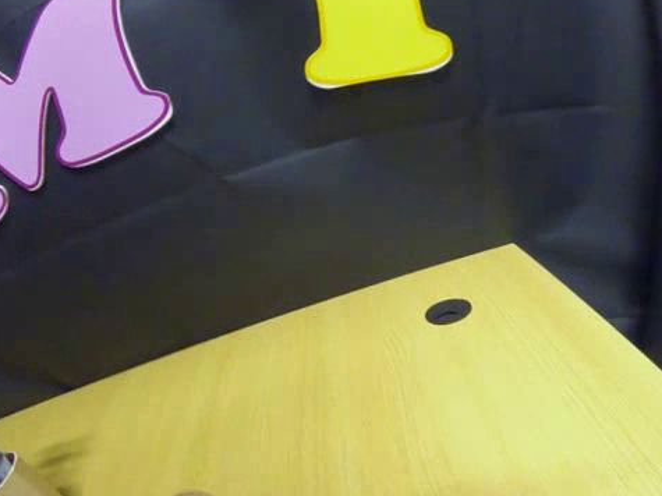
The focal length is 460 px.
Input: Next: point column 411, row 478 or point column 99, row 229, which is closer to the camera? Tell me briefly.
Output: Point column 411, row 478, by the look of it.
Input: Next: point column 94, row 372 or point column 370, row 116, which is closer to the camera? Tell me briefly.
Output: Point column 370, row 116, by the look of it.
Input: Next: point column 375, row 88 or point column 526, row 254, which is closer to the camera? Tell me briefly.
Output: Point column 375, row 88, by the look of it.
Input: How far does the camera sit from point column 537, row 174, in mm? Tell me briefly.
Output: 542 millimeters or so.
